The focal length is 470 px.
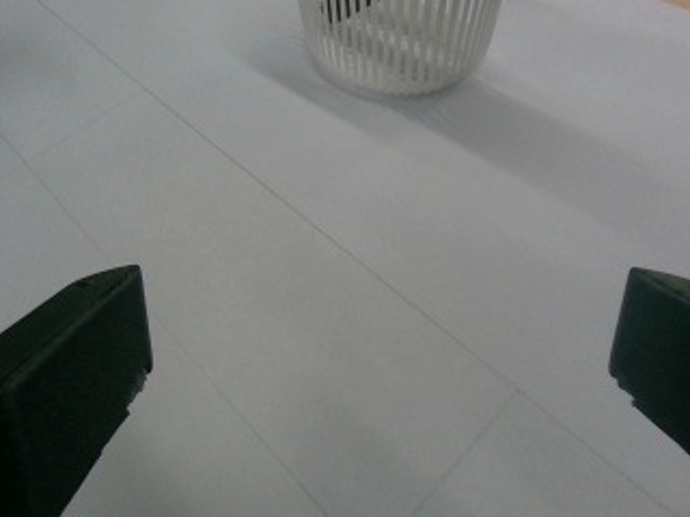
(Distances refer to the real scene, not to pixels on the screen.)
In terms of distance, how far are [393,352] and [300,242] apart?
0.077 metres

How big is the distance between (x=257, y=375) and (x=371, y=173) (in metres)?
0.130

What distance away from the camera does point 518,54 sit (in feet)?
1.036

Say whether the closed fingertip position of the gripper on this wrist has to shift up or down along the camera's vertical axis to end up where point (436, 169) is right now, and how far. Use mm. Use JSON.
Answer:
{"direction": "up", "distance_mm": 58}

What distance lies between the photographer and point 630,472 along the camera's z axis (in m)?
0.185

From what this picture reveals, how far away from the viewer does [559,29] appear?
327 millimetres

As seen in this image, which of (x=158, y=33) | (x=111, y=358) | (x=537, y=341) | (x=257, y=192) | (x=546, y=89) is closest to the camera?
(x=111, y=358)

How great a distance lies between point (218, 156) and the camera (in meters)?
0.287

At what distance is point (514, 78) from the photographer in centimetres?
30.4

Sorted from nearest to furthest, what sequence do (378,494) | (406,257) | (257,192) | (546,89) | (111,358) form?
(111,358) < (378,494) < (406,257) < (257,192) < (546,89)

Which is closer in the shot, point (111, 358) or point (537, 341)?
point (111, 358)

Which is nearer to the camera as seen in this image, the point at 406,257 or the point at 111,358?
the point at 111,358

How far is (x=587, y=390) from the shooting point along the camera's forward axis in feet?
0.664

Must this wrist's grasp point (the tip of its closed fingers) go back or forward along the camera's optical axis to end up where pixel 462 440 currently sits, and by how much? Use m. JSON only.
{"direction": "forward", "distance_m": 0.083}

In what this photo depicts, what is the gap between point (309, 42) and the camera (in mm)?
308

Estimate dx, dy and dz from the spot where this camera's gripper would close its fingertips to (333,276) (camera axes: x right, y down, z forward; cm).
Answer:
(-1.3, 0.3, 12.6)

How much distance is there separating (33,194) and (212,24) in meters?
0.184

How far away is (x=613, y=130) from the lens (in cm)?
27.7

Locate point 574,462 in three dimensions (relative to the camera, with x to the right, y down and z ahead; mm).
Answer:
(92, 82, 188)

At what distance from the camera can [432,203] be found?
0.258m

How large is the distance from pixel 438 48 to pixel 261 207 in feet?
0.444

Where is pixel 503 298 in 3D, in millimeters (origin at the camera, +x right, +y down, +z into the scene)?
(76, 19, 226)

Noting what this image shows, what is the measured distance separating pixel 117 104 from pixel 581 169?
29.9 centimetres

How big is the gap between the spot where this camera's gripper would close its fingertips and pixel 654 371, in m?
0.058

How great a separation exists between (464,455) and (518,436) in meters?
0.024

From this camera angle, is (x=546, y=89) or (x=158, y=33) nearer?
(x=546, y=89)

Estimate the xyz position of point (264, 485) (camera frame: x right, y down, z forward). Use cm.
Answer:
(-3.3, 9.3, 19.1)
